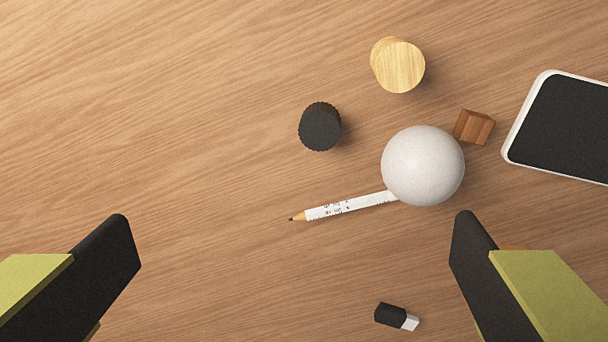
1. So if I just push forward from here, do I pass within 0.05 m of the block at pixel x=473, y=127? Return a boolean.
False
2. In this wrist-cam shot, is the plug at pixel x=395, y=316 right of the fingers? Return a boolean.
True
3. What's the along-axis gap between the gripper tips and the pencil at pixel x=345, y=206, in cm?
Along the gripper's pointing direction, the pencil at pixel x=345, y=206 lies ahead of the fingertips by 14.5 cm.
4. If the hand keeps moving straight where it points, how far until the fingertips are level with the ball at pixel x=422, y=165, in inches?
Projected onto the approach axis, the distance from the fingertips to the ball at pixel x=422, y=165 comes to 3.8 in.
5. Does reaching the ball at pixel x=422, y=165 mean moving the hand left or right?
To center on the ball at pixel x=422, y=165, the arm must translate right.
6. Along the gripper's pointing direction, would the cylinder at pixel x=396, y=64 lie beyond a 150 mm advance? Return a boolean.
False
